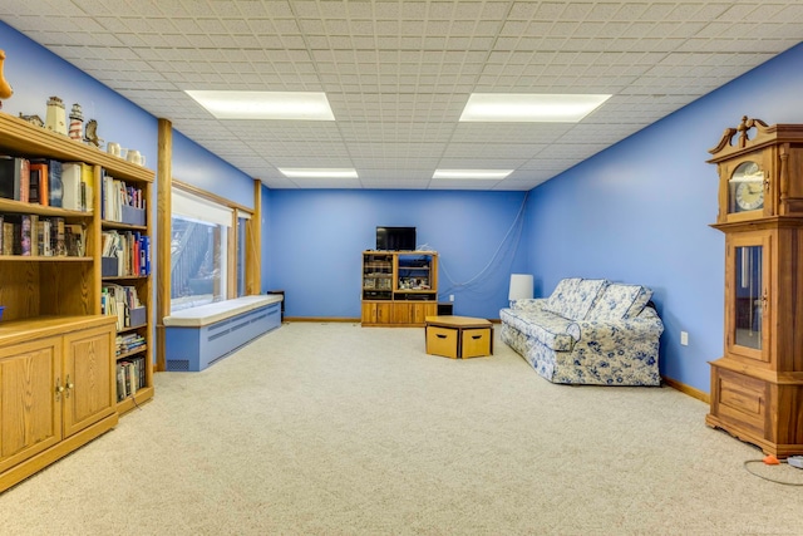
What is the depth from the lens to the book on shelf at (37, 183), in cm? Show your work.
Opposite edges: (39, 159), (39, 204)
Real size across the line of sight ≈ 27.6 cm
Size in the image = 204 − 159 = 45 px
Focal length ≈ 390 px
Depth = focal length × real size / size in the image = 390 × 27.6 / 45 = 239.2 cm
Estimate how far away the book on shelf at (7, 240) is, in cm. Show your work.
Opposite edges: (7, 222), (6, 255)
Real size across the line of sight ≈ 19.7 cm
Size in the image = √((7 − 6)² + (255 − 222)²) = 33 px
Depth = focal length × real size / size in the image = 390 × 19.7 / 33 = 232.8 cm
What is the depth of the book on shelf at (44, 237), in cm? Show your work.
Opposite edges: (44, 219), (44, 256)
Real size across the line of sight ≈ 23.8 cm
Size in the image = 256 − 219 = 37 px
Depth = focal length × real size / size in the image = 390 × 23.8 / 37 = 250.9 cm
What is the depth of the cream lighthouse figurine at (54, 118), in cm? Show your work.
Opposite edges: (53, 96), (56, 133)
Real size across the line of sight ≈ 24.1 cm
Size in the image = √((56 − 53)² + (133 − 96)²) = 37 px
Depth = focal length × real size / size in the image = 390 × 24.1 / 37 = 254.0 cm
